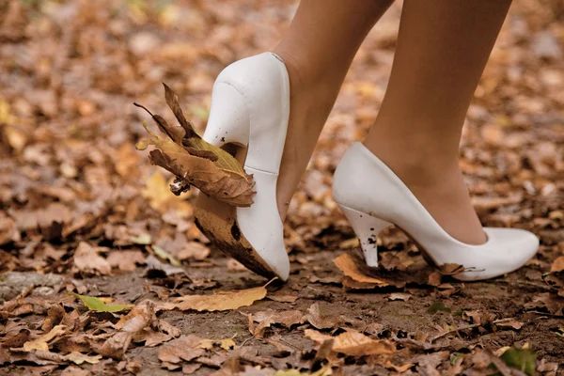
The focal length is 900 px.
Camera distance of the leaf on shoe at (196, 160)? 87 centimetres
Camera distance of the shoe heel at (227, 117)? 91 centimetres
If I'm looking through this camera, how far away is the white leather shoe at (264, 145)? 94 centimetres
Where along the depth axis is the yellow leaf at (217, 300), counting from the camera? 93 centimetres
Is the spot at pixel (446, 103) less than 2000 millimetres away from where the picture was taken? Yep
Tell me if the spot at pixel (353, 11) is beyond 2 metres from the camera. Nope
